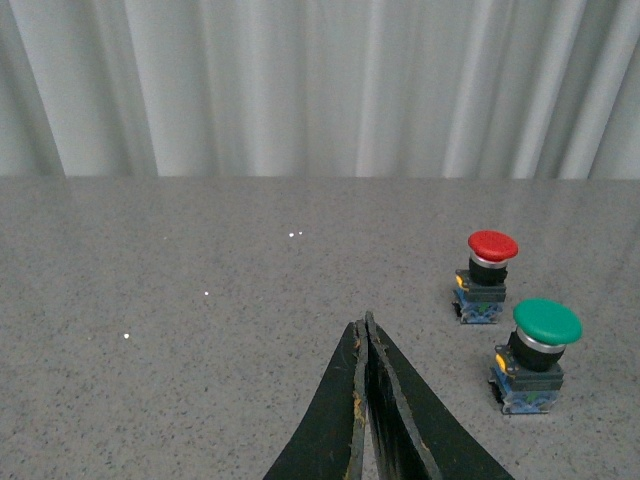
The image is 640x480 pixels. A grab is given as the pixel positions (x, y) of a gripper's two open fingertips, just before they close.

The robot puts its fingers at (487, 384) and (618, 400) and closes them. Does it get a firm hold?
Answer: No

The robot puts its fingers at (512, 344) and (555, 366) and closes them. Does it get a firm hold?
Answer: No

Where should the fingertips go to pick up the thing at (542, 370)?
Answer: [[486, 335], [586, 376]]

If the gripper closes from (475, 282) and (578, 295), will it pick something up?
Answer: No

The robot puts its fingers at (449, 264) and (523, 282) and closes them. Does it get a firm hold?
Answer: Yes

